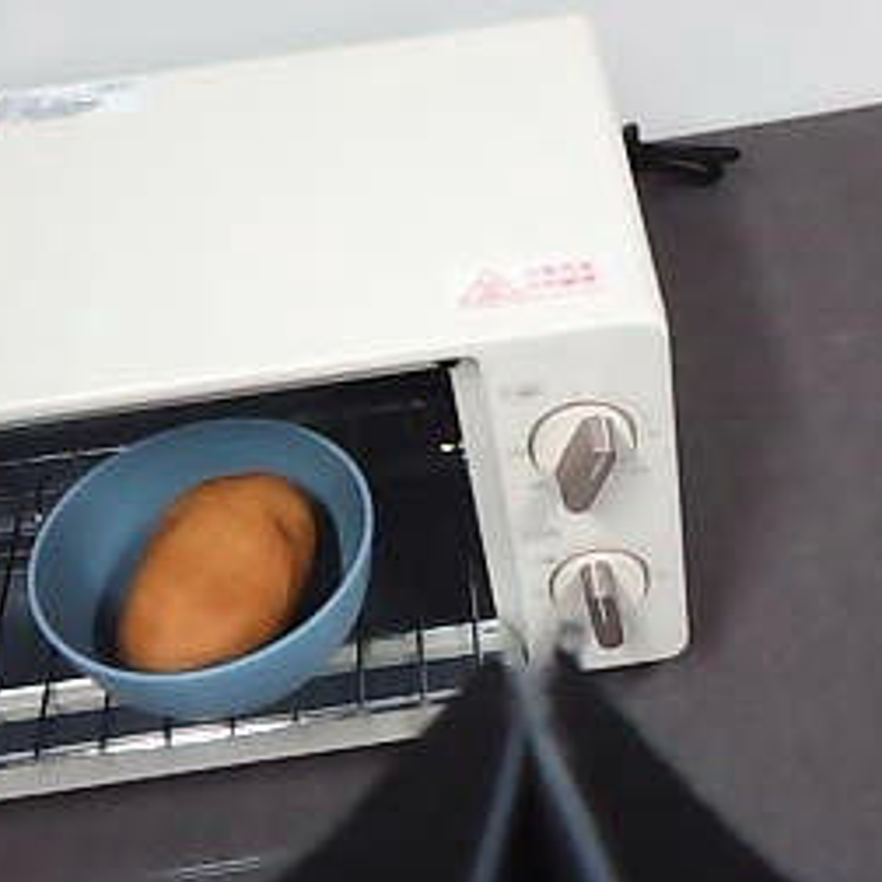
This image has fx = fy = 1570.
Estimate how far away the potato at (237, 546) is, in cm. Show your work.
Actual span ≈ 7.4 cm
Endpoints: (184, 671), (267, 478)
Span in the image = √((267 - 184)² + (671 - 478)²) = 210 px
Depth = focal length · actual span / span in the image = 1570 · 7.4 / 210 = 55.3 cm
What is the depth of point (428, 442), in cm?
70.4
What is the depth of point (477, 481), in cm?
55.2
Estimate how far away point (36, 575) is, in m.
0.556
